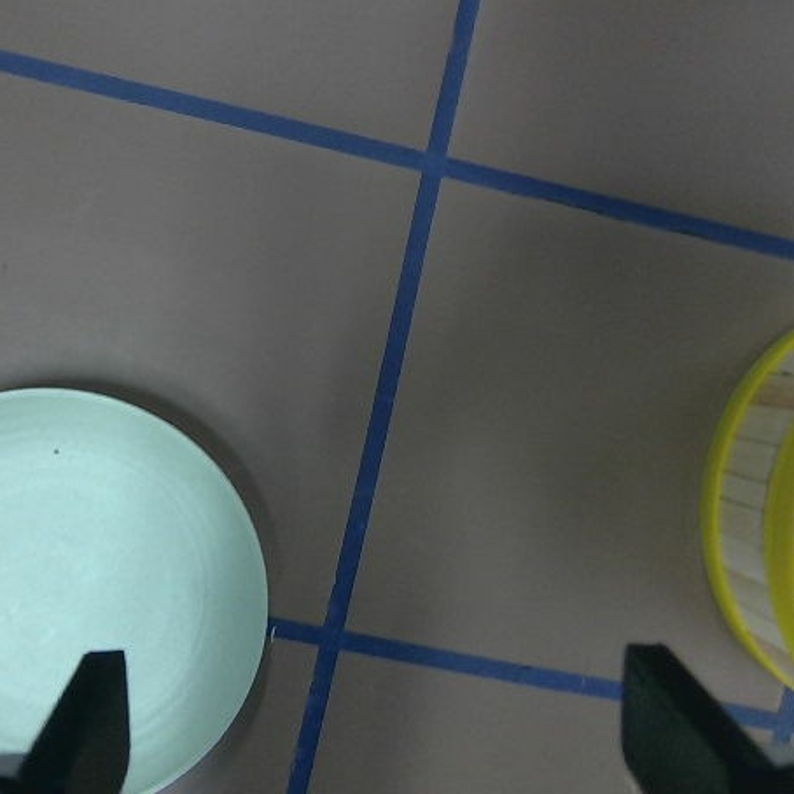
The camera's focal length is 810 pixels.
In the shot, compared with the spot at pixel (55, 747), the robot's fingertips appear higher.
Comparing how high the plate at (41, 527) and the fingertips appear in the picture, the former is higher.
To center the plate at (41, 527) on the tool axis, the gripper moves 14.1 centimetres to the left and 3.9 centimetres down.
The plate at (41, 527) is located 27.1 centimetres from the end effector's fingertips.
